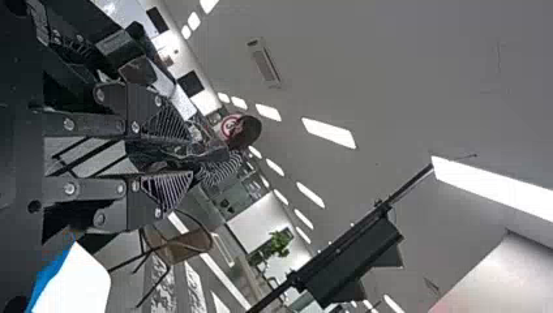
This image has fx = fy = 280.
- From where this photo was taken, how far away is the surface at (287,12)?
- 3.225 m.
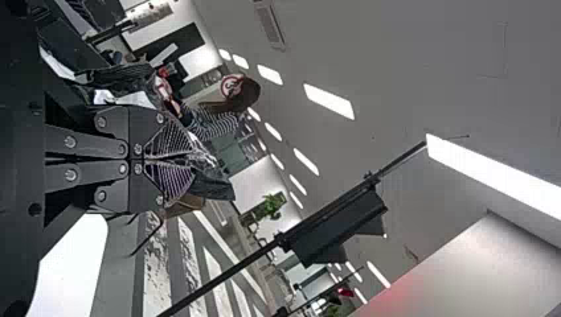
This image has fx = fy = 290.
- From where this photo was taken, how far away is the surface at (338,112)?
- 4.004 m.
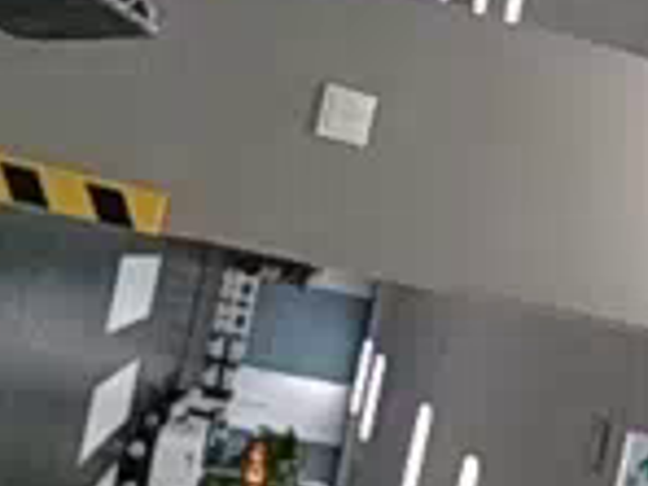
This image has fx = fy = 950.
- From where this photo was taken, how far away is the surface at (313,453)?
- 10.428 m.
